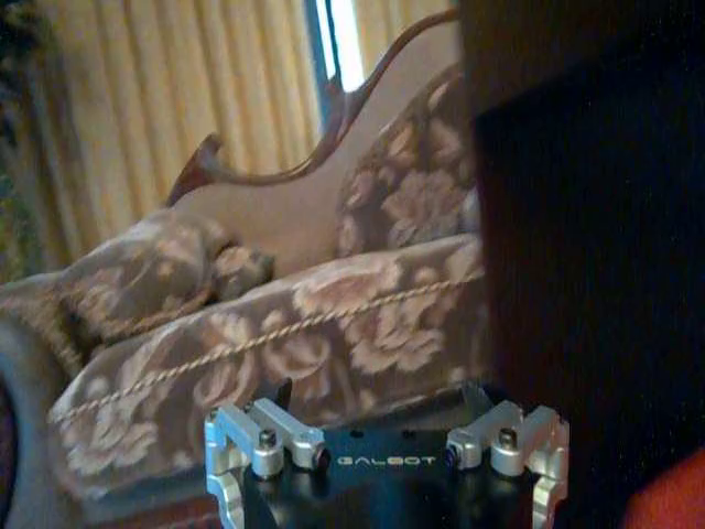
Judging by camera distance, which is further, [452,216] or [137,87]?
[137,87]

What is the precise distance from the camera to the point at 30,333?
797 millimetres

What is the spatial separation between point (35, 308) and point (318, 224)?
94.8cm

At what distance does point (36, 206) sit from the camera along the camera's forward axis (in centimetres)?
213.2

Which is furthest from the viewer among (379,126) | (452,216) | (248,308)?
(379,126)

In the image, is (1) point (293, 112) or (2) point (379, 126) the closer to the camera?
(2) point (379, 126)

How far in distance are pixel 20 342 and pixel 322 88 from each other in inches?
66.57

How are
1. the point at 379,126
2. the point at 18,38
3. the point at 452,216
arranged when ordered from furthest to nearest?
1. the point at 18,38
2. the point at 379,126
3. the point at 452,216

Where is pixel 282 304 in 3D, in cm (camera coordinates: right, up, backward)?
(-15.8, -5.4, -77.9)

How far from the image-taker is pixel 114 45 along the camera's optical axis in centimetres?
200.2

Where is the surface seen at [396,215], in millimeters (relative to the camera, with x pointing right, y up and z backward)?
(146, 152, -1298)

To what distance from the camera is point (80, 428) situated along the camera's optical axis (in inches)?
28.74

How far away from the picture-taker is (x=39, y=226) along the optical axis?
214.3cm

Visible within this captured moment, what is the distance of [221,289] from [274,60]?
4.382ft

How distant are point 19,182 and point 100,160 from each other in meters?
0.45

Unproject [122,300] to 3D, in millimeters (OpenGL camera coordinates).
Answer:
(-555, -51, -850)

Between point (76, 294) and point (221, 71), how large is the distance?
1.58 metres

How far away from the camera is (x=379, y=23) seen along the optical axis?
2089 millimetres

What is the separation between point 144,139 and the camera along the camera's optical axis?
2129mm

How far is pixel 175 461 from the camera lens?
2.405 ft

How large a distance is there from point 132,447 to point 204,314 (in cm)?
24.3

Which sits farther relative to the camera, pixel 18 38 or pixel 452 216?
pixel 18 38

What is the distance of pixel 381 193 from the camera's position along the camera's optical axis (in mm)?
1320
